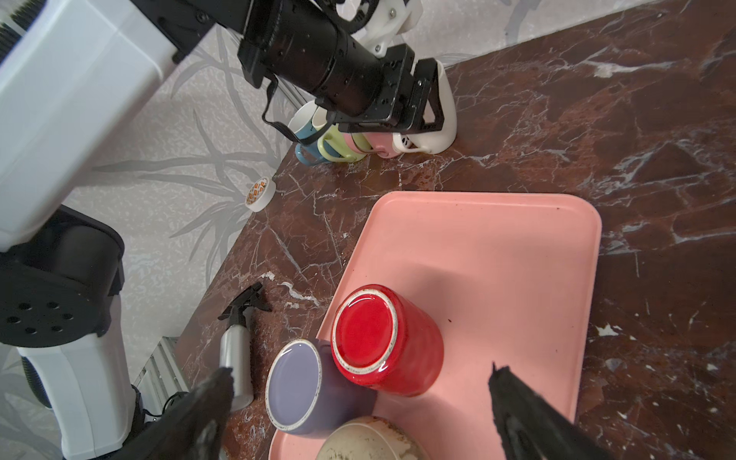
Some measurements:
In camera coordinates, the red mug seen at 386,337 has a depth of 21.9 cm.
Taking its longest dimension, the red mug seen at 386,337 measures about 11.4 cm.
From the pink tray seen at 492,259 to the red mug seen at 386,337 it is 14.8 cm.
